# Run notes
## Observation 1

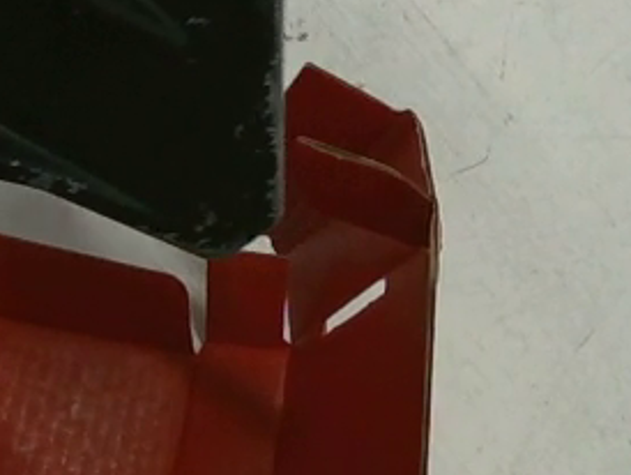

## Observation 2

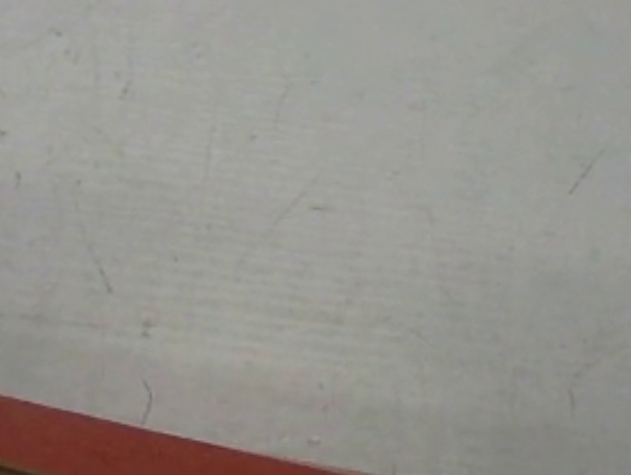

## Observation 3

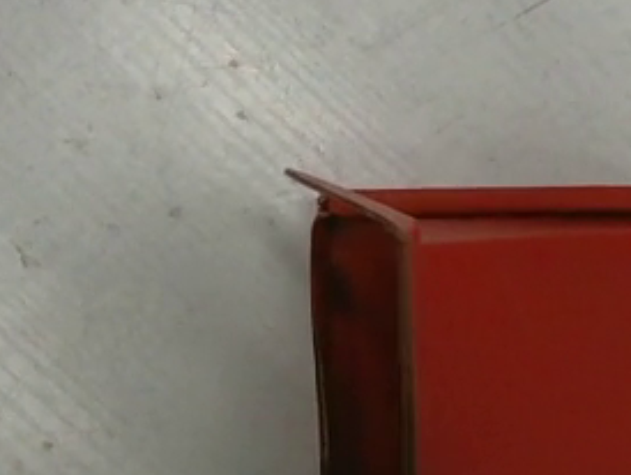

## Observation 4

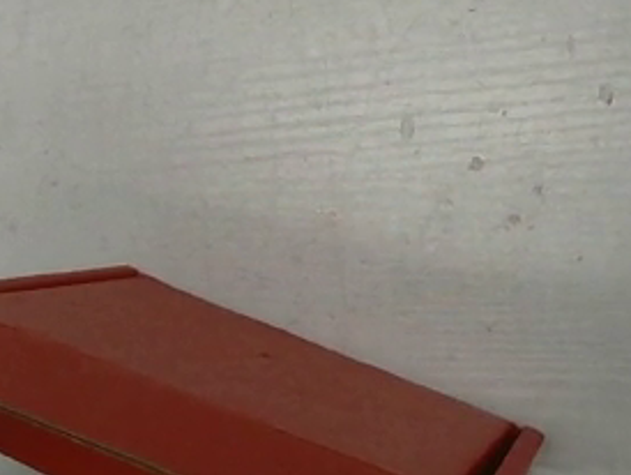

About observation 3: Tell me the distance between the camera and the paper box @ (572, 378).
Depth: 13.9 centimeters.
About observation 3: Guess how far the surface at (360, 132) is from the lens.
The camera is 20.0 centimeters from the surface at (360, 132).
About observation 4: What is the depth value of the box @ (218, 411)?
Somewhere near 18.4 centimeters.
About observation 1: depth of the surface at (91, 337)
Somewhere near 21.5 centimeters.
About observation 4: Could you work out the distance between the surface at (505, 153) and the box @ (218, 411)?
About 9.9 centimeters.
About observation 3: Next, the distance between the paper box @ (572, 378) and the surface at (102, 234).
I'd say 10.3 centimeters.
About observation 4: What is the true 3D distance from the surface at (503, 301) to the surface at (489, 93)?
It's about 5.4 centimeters.
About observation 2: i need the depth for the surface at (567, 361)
Close to 24.1 centimeters.
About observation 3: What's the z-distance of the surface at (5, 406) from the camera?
It's 19.3 centimeters away.
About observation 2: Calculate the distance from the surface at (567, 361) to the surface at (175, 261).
~11.2 centimeters
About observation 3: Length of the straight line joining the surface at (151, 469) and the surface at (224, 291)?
Somewhere around 4.0 centimeters.
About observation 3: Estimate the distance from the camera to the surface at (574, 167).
Its depth is about 20.6 centimeters.
